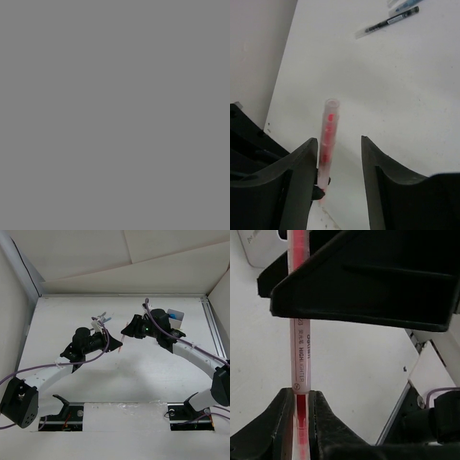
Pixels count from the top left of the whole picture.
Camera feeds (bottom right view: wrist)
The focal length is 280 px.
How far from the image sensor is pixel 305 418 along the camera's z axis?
142 mm

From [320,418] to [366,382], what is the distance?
16.80 inches

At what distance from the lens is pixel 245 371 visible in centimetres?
33.8

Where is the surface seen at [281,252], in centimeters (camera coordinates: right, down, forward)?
(-8.8, -12.8, 38.9)

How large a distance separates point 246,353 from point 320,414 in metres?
0.272

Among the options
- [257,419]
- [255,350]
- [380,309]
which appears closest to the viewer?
[257,419]

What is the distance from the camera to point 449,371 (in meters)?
0.813

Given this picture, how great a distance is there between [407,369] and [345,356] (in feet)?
0.686

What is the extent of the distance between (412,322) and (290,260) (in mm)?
62

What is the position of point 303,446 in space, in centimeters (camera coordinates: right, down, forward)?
(-2.2, 5.3, 14.3)

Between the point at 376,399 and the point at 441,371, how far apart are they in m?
0.319

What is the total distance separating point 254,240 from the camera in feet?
1.267

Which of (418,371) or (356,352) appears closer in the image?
(356,352)

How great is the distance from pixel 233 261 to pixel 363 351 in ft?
0.919

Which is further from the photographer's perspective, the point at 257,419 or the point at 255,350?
the point at 255,350

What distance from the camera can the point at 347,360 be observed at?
500mm

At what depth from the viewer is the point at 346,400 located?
462 mm

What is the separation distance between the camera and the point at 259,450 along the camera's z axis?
6.7cm

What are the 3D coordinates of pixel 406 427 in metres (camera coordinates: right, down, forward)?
(0.116, 0.157, 0.539)

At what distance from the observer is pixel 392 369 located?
0.606m

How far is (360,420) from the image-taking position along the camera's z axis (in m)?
0.473

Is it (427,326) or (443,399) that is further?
(443,399)

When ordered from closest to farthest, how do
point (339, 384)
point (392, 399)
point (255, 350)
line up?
1. point (255, 350)
2. point (339, 384)
3. point (392, 399)
